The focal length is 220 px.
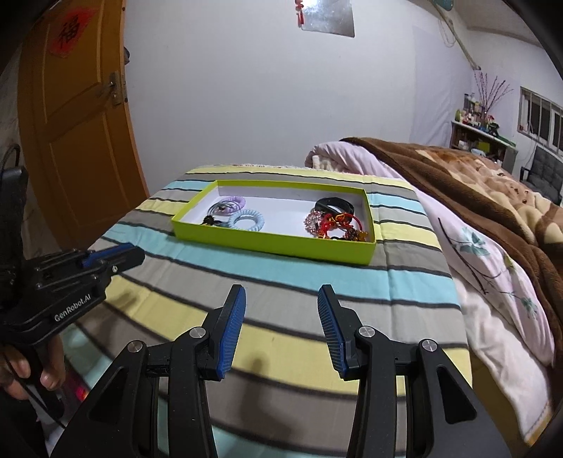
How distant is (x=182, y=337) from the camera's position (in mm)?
72

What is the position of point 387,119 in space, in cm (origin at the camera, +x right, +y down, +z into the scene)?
(85.8, -93.5, 139.2)

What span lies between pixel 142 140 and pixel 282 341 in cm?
148.6

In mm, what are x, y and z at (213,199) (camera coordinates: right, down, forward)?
(-128, -70, 400)

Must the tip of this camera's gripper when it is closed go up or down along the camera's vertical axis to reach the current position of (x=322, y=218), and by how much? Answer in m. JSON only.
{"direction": "up", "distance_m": 0.062}

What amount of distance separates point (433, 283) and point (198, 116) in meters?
1.396

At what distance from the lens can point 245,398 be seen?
0.135 m

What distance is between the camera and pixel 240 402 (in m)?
0.133

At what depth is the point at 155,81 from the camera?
2.974 ft

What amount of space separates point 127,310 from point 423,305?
0.338 m

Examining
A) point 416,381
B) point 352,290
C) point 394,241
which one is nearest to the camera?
point 416,381

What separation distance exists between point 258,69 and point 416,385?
1.460m

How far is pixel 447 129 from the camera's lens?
154.9 cm

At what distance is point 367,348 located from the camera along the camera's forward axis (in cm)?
6.9

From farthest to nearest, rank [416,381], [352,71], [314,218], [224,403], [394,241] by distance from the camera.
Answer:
[352,71], [314,218], [394,241], [224,403], [416,381]

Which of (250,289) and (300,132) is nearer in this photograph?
(250,289)

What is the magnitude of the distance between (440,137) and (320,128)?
1.405m

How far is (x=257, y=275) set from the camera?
0.247m

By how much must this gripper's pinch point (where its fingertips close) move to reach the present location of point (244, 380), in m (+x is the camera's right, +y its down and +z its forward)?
(-0.031, 0.083, 0.020)

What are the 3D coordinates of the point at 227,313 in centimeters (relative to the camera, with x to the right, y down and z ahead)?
(-2.4, 3.5, 9.2)

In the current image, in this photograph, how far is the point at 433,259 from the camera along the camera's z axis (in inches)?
9.47

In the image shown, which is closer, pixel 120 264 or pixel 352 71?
pixel 120 264

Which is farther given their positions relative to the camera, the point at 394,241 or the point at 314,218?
the point at 314,218

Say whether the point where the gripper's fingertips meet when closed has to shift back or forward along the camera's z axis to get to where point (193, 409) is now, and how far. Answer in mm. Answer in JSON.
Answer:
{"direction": "back", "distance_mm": 87}

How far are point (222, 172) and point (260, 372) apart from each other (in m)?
0.488

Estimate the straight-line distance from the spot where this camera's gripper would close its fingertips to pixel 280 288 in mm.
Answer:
103

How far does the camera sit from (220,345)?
0.240ft
